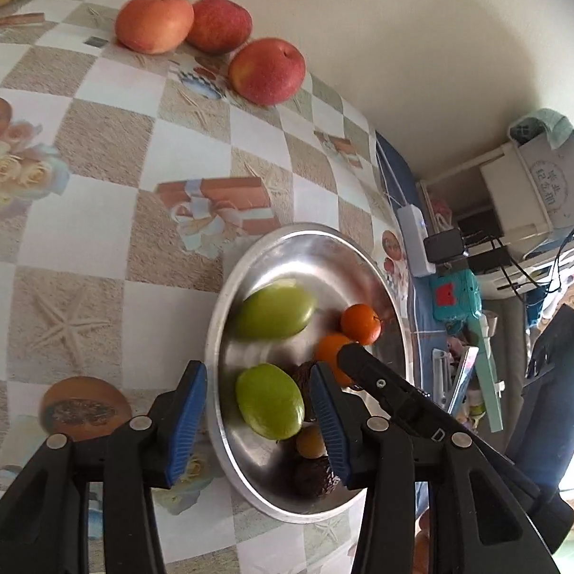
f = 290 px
Prompt: From the camera's point of view, which is nearer: the green fruit located at (270, 401) or the orange located at (360, 322)?
Response: the green fruit

Prompt: the green fruit located at (270, 401) how wide
Response: 0.037 m

Prompt: Let me check the distance from the orange located at (360, 322) to the green fruit located at (270, 401).
Response: 0.120 m

